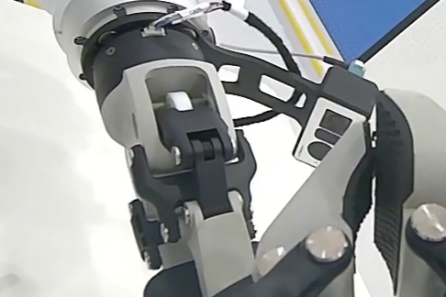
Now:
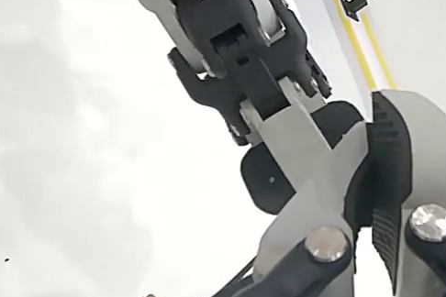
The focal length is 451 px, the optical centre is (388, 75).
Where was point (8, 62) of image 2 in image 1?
[2, 193]
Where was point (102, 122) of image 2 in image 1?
[94, 239]
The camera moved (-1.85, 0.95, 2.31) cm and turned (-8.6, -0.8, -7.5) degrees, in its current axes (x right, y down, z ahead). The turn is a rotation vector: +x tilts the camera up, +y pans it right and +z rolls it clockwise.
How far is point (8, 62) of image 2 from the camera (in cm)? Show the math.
Same point in image 1: (2, 193)
Lens distortion: too large to triangulate
Depth by eye ≈ 30.5 cm
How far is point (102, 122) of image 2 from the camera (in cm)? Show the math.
Same point in image 1: (94, 239)
Lens distortion: too large to triangulate
Depth by eye ≈ 34.8 cm
